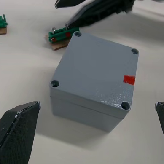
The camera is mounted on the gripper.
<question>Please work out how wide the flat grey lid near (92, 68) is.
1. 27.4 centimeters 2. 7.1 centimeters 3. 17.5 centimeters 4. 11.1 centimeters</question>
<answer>2. 7.1 centimeters</answer>
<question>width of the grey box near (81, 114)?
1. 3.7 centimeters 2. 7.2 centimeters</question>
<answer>2. 7.2 centimeters</answer>
